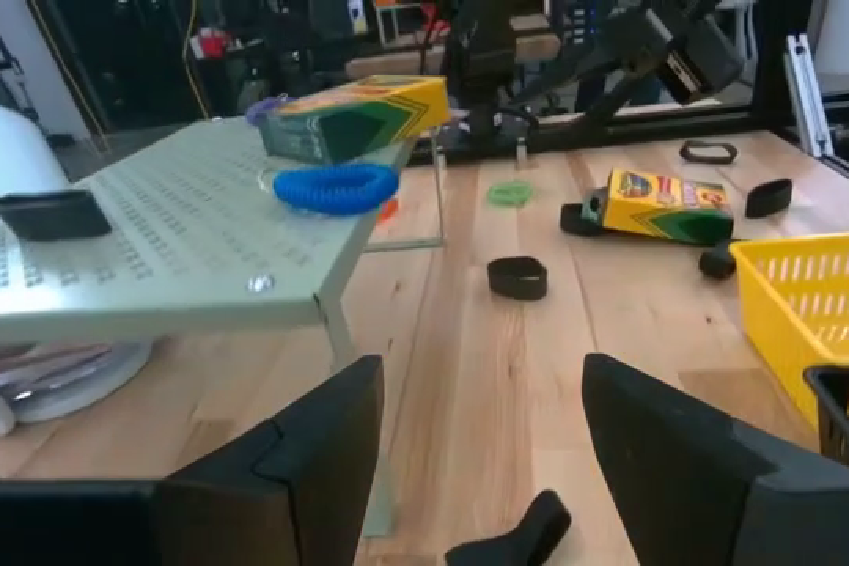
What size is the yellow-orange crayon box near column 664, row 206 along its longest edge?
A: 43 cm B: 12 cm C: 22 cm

B

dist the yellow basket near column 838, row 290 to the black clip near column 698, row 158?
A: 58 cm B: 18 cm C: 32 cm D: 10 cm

C

